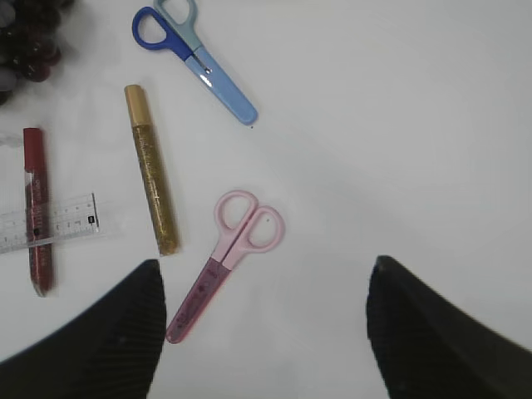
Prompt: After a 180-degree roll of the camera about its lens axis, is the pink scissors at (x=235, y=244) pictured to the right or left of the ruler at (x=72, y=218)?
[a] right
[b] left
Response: [b] left

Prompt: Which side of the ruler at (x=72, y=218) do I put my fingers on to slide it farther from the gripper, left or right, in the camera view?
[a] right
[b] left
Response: [a] right

